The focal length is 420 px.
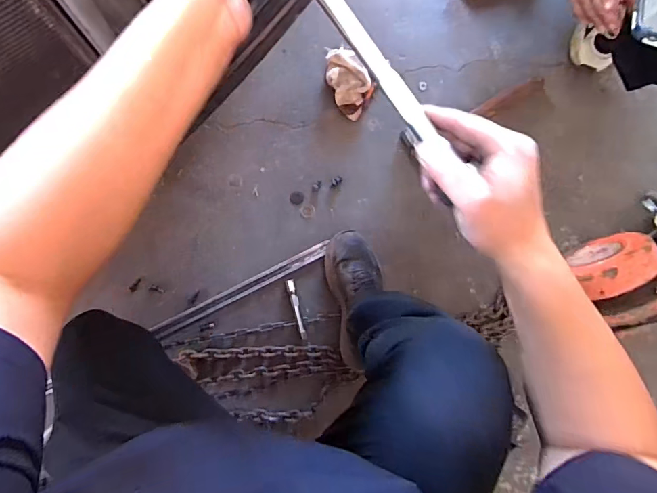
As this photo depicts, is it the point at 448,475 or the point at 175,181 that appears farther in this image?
the point at 175,181

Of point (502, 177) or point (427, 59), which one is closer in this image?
point (502, 177)

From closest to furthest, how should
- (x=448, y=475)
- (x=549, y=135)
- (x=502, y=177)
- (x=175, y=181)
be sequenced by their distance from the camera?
(x=502, y=177) < (x=448, y=475) < (x=175, y=181) < (x=549, y=135)

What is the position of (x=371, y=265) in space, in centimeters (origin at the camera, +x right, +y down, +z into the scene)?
(8.0, 3.8, 82.8)

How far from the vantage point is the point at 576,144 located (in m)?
0.93

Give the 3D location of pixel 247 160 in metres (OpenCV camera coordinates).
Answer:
(-0.175, -0.183, 0.870)

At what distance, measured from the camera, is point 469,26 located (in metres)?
0.93

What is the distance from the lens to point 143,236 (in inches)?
32.64

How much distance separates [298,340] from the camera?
859 millimetres

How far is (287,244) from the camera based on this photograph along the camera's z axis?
0.87 m

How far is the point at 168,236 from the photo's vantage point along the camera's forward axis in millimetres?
838

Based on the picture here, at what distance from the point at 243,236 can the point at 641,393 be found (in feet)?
2.20

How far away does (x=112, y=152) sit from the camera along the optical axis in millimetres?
262

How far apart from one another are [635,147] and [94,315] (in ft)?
3.68

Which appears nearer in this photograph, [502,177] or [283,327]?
[502,177]

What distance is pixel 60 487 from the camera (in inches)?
7.98

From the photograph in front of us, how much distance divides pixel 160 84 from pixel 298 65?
0.66m

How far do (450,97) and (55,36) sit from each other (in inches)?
29.37

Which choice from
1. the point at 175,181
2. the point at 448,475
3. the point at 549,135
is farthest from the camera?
the point at 549,135

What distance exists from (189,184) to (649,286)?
34.17 inches

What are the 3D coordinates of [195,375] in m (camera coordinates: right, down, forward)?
(-0.271, 0.261, 0.817)

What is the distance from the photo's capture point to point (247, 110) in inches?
34.11

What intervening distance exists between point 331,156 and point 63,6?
56.0cm
